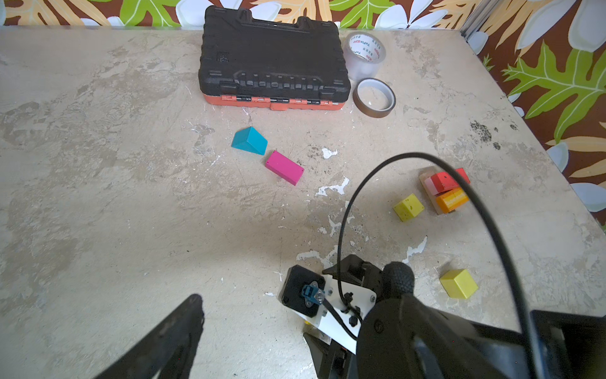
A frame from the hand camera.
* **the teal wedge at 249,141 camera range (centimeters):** 34.7
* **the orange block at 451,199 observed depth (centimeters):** 36.9
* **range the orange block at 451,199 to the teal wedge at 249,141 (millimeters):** 357
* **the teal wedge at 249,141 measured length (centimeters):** 5.6
